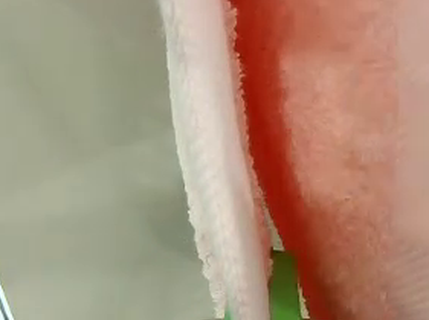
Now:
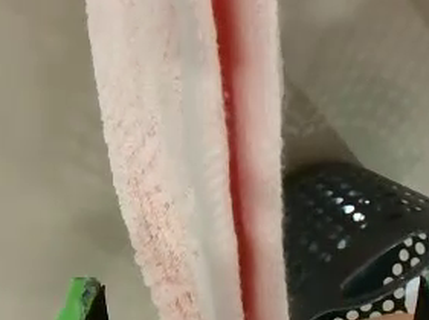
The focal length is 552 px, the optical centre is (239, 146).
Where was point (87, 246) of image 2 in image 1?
[163, 254]
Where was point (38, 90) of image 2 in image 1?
[108, 94]
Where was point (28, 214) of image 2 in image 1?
[100, 222]
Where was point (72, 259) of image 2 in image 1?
[147, 269]
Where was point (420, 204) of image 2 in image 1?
out of view
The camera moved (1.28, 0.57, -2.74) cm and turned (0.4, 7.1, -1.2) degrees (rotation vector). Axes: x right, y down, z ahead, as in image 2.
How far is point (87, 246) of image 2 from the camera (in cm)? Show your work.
Same point in image 1: (163, 254)
Lens distortion: too large to triangulate
Estimated depth ~ 54.1 cm
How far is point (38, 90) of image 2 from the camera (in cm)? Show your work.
Same point in image 1: (108, 94)
Lens distortion: too large to triangulate
Estimated depth ~ 47.5 cm
